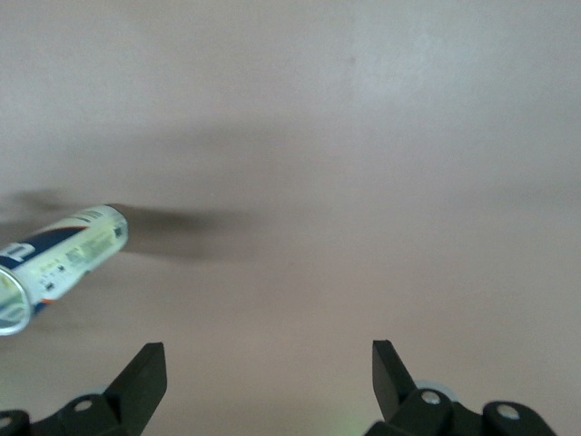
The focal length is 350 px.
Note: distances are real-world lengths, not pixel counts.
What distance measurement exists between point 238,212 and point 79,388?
45.1 cm

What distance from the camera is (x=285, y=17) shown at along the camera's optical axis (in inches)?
16.79

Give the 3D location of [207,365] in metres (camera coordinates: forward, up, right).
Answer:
(0.602, -0.251, -0.147)

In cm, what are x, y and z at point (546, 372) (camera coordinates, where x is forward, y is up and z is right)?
(59.0, -26.0, 42.9)

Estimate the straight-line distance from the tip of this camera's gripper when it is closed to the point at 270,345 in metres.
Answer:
0.45

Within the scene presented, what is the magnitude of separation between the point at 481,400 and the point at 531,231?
31.9cm

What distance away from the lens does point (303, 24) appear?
42.8 cm

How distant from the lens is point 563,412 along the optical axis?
61.7 centimetres

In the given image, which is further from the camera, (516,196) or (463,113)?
(516,196)

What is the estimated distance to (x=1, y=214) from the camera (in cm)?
51.5

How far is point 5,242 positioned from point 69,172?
0.536 ft

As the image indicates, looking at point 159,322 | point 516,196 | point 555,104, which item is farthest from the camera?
point 159,322

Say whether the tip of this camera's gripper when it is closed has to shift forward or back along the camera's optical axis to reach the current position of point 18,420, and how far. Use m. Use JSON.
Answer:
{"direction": "back", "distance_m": 0.068}

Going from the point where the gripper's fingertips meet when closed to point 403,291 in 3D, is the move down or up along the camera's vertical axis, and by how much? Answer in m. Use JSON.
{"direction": "down", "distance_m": 0.052}

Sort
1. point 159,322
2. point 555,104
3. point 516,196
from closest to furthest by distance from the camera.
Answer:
point 555,104
point 516,196
point 159,322

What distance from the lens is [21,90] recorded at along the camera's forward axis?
45.8 centimetres

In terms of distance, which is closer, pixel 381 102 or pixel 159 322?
pixel 381 102

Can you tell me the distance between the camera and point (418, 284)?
542 mm

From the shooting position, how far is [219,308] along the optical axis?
0.56 m

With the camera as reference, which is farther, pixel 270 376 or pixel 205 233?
pixel 270 376

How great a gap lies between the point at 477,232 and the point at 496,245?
0.123 ft

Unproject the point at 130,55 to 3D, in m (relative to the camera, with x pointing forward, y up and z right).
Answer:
(0.445, 0.209, -0.208)

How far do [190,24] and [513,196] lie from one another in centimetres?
49.0

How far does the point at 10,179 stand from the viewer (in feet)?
1.63

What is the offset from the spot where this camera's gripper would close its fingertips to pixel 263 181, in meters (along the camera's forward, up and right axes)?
(0.331, 0.113, -0.030)

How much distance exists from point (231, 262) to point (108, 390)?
424 millimetres

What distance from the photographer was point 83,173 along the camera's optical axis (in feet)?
1.62
